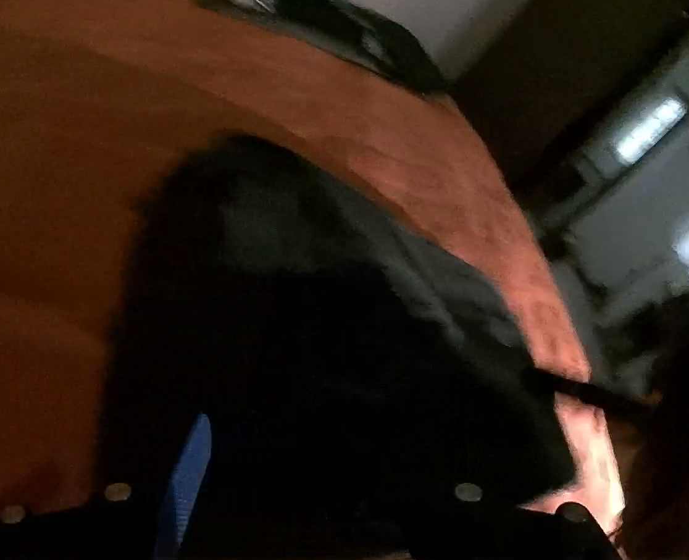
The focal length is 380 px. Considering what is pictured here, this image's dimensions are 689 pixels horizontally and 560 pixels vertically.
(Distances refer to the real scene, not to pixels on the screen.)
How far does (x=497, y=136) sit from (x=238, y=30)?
105.2cm

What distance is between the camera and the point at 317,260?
0.949ft

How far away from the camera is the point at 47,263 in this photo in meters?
0.176

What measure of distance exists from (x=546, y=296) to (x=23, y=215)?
26.98 inches

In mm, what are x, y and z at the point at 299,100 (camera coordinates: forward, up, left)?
(446, 230, 51)

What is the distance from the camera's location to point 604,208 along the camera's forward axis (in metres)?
2.561

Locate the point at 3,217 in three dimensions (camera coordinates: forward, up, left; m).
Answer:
(0.168, 0.048, 0.216)

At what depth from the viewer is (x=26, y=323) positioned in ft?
0.499

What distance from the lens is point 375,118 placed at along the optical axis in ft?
1.783

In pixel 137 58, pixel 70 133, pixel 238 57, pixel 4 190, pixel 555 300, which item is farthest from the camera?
pixel 555 300

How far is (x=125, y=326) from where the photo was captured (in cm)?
18.9

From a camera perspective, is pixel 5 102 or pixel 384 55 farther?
pixel 384 55

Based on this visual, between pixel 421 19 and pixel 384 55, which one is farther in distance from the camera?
pixel 421 19

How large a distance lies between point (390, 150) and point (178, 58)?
0.994 feet

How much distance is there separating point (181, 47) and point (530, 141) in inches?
45.42

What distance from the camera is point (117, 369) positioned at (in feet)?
0.565

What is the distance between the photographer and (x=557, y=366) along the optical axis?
486mm

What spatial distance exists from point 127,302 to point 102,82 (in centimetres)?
24.8

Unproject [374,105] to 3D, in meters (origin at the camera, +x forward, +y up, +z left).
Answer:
(0.569, 0.282, -0.055)

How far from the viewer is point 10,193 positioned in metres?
0.178

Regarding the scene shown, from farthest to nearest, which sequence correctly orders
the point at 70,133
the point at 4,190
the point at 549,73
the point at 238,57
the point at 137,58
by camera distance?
1. the point at 549,73
2. the point at 238,57
3. the point at 137,58
4. the point at 70,133
5. the point at 4,190

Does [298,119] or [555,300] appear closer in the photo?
[298,119]

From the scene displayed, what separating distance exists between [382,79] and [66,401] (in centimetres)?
73.4
